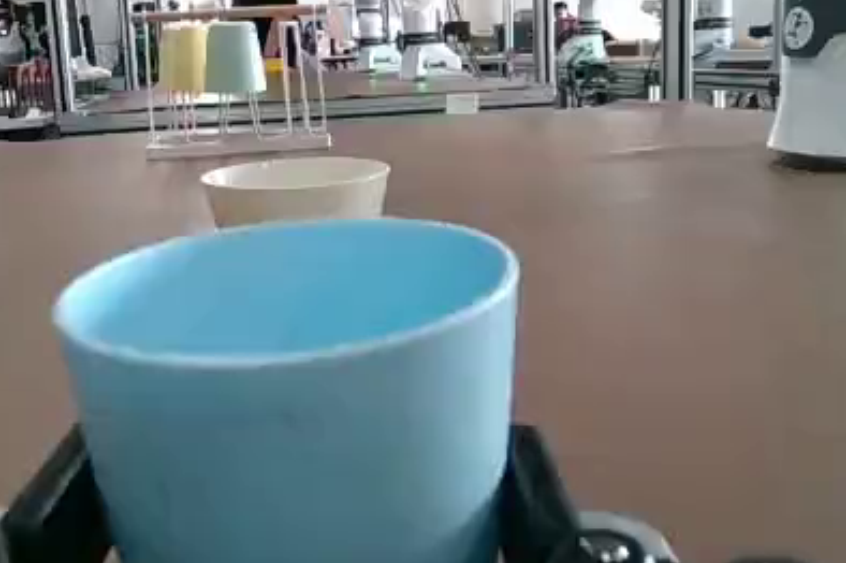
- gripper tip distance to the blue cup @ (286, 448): 5.6 centimeters
